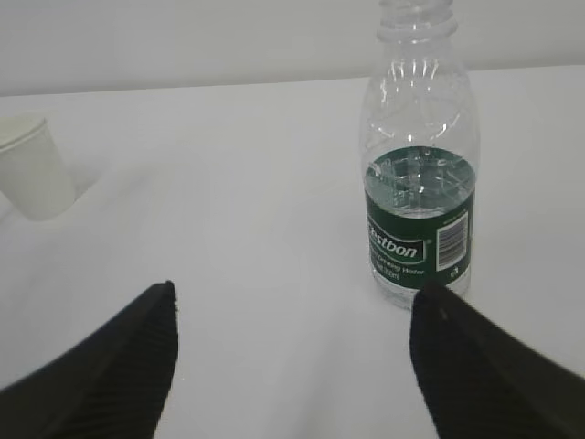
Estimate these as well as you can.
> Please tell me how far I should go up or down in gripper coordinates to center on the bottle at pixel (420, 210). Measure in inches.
0.9 inches down
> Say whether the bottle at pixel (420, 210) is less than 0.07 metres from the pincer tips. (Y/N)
N
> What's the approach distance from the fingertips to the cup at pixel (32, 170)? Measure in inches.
10.8 inches
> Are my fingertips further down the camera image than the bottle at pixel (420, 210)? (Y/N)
Y
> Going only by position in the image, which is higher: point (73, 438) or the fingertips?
the fingertips
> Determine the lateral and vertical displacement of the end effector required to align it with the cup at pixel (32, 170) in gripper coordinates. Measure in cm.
21.8 centimetres left and 6.3 centimetres down
